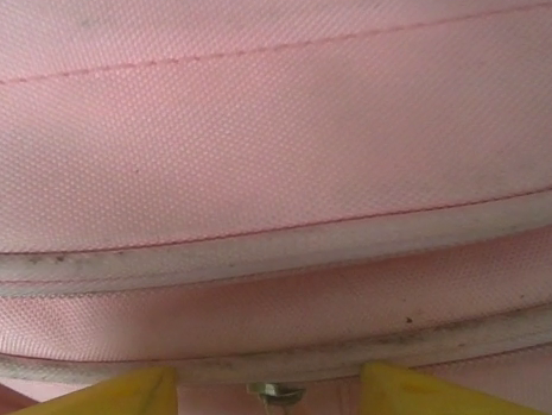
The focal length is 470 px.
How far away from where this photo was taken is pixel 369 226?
0.249ft

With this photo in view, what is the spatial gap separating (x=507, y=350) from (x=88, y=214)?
82 millimetres

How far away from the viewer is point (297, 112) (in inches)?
2.94

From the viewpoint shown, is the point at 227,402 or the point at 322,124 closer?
the point at 322,124

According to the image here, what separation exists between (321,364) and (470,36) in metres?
0.062

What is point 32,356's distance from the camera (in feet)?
0.287

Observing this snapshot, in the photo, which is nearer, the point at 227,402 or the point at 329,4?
the point at 329,4

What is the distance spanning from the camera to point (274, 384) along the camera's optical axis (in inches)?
3.60

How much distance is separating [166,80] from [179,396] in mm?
63

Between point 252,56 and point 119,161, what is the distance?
0.027m

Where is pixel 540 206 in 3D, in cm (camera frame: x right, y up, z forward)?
(4.2, 0.0, 7.6)

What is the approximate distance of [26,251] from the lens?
0.075 metres

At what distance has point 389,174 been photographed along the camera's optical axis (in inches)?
2.96

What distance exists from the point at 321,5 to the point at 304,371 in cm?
6.4

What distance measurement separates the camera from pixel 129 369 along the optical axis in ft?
0.291

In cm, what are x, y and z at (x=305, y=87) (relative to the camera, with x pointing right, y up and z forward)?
(0.5, 1.9, 7.4)

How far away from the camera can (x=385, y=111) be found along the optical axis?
7.5 centimetres

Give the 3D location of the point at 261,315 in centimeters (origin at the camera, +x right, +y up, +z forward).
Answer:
(-0.3, -2.0, 8.8)

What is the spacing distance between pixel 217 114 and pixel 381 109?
0.085ft

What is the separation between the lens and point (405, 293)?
88mm
